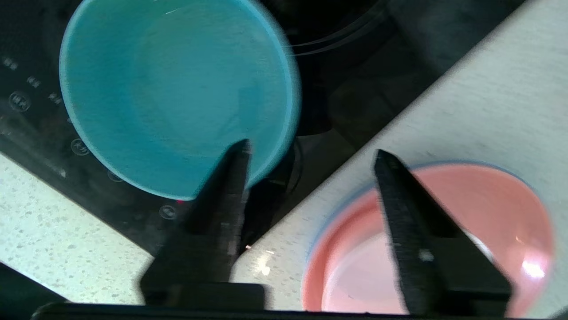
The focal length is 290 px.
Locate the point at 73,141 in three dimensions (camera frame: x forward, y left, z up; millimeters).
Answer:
(206, 152, 17)

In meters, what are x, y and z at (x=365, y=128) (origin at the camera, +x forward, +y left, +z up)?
(0.215, -0.061, 0.027)

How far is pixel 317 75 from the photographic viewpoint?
200 millimetres

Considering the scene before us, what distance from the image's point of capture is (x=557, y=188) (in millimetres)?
248

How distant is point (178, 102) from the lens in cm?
19.3

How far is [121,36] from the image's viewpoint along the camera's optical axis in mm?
170

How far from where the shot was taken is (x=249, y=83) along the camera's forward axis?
0.192m

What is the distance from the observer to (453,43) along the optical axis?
0.654 feet

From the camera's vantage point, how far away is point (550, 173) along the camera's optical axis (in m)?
0.241

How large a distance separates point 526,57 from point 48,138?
0.352 m

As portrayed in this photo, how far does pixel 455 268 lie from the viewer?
77 mm

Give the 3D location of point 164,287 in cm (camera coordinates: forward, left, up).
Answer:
(6.9, 2.9, -3.0)

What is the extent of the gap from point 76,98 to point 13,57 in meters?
0.067

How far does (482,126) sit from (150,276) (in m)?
0.245

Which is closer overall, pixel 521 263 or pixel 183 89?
pixel 183 89

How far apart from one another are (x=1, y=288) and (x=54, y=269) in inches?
1.75

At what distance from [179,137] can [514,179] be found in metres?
0.254

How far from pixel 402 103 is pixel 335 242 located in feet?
0.396

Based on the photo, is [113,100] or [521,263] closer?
[113,100]

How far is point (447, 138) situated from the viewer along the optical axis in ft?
0.721
